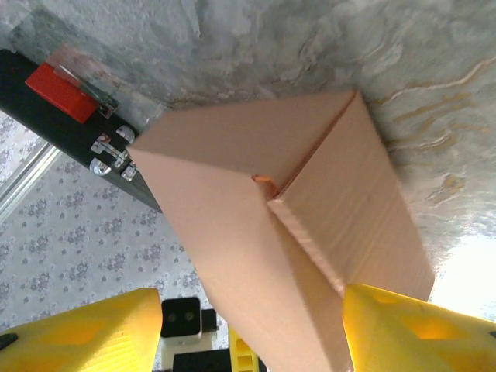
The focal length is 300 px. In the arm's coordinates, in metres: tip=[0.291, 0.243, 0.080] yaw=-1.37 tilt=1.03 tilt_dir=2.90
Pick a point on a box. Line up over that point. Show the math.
Box: pixel (294, 232)
Spot straight below the gripper: (275, 266)
Error right in the picture ≈ -0.002 m
Error up in the picture ≈ 0.014 m
Picture right, in the arm's axes = (cos(yaw), sin(yaw)) = (cos(-1.37), sin(-1.37)) = (0.199, -0.980)
Picture up, in the arm's axes = (-sin(yaw), cos(yaw)) = (0.980, 0.199)
Move = error right × picture right + error up × picture up = -0.002 × (0.199, -0.980) + 0.014 × (0.980, 0.199) = (0.013, 0.005) m
New position = tip + move = (0.291, 0.243) + (0.013, 0.005) = (0.304, 0.248) m
Length of the move = √(0.013² + 0.005²) = 0.014 m
Lined up already (within 0.02 m)? 0.014 < 0.02, so yes
